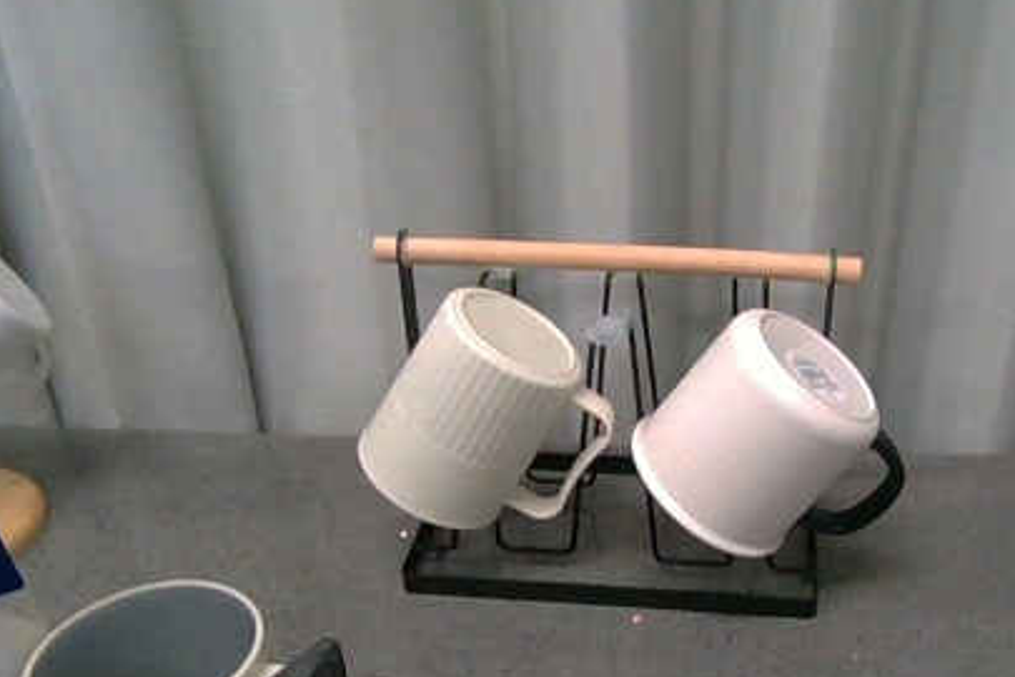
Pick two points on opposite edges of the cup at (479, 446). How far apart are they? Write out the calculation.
Actual size ≈ 11.6 cm
Opposite edges: (431, 523), (554, 326)
Apparent size = √((554 − 431)² + (523 − 326)²) = 232 px
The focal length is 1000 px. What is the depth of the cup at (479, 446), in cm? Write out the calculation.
Distance = focal length × actual size ÷ apparent size = 1000 × 11.6 ÷ 232 = 50.0 cm
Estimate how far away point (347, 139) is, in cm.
59.3
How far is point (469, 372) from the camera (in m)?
0.458
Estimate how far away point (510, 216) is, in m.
0.646
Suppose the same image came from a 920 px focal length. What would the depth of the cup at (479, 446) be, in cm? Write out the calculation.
Distance = focal length × actual size ÷ apparent size = 920 × 11.6 ÷ 232 = 46.0 cm
